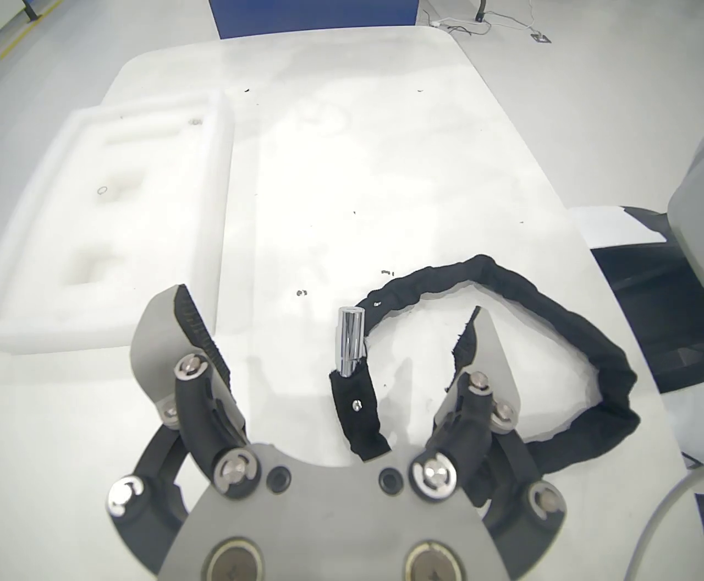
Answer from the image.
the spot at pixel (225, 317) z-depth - 0.227 m
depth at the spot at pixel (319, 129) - 0.333 m
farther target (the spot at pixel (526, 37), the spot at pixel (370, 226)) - the spot at pixel (526, 37)
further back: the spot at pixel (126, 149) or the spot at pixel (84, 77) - the spot at pixel (84, 77)
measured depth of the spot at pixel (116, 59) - 1.604 m
